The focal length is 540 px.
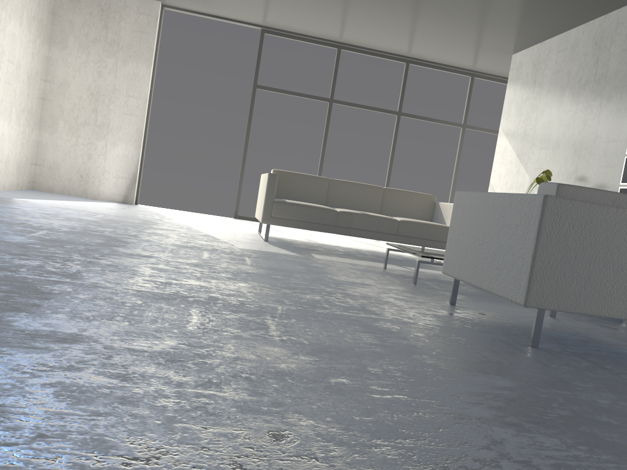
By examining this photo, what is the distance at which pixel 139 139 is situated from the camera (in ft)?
22.0

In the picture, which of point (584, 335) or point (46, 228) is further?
point (46, 228)

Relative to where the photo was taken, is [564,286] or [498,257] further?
[498,257]

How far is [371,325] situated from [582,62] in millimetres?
4383

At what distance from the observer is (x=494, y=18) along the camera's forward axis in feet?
17.9

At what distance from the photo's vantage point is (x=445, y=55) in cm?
697

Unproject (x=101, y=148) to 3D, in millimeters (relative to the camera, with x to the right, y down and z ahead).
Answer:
(-2594, -1059, 6640)

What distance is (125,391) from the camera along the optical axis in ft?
3.62

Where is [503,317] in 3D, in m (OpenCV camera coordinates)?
(0.95, 0.41, 2.70)

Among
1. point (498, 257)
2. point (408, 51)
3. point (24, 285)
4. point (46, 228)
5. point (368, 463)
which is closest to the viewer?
point (368, 463)

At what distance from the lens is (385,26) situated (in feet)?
20.4

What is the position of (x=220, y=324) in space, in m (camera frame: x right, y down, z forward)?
(-0.30, 0.29, 1.74)

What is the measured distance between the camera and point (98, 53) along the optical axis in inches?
257

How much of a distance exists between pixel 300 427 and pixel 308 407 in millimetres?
110

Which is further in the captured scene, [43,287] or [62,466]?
[43,287]

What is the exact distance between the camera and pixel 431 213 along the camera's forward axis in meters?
5.57

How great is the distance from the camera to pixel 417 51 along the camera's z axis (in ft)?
23.0

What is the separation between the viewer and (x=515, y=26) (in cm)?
560

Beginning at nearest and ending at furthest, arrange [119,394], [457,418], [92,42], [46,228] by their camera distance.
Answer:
1. [119,394]
2. [457,418]
3. [46,228]
4. [92,42]

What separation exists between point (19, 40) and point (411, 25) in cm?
415

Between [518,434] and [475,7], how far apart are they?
4981mm

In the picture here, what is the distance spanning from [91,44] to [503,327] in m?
6.01

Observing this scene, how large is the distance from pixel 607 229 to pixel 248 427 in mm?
1708
